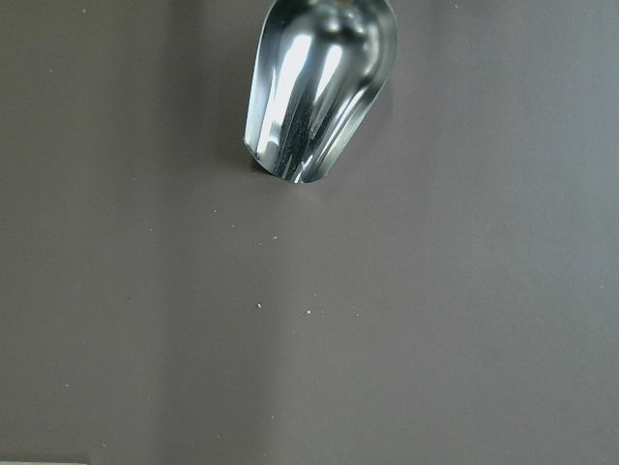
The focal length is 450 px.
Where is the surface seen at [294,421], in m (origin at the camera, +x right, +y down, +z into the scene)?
(-0.013, 0.149, 0.350)

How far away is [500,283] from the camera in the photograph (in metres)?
0.340

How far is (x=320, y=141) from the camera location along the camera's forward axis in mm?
333

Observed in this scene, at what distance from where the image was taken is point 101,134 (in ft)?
1.204

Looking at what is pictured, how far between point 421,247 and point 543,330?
11.0 cm

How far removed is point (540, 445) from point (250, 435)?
221 millimetres

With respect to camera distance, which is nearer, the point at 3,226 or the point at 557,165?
the point at 557,165

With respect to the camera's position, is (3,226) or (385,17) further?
(3,226)

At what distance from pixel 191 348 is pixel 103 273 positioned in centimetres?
9.5

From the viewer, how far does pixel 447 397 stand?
1.121ft

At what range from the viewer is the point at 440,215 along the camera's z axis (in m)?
0.345

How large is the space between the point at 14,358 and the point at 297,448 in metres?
0.244

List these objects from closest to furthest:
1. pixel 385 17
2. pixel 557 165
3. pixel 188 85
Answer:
1. pixel 385 17
2. pixel 557 165
3. pixel 188 85

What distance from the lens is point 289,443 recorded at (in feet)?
1.149

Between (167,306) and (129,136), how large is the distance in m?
0.142

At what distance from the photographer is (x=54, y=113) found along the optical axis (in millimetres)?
370

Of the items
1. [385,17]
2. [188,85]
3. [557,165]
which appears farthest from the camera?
[188,85]

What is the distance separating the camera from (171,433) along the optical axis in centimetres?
35.7

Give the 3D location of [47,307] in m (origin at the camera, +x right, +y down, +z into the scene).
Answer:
(-0.216, 0.063, 0.367)

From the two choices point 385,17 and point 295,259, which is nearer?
point 385,17

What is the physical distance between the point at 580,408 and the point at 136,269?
35.9 centimetres

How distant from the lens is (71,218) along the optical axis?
1.205ft

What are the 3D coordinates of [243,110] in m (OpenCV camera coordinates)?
(-0.054, -0.096, 0.358)
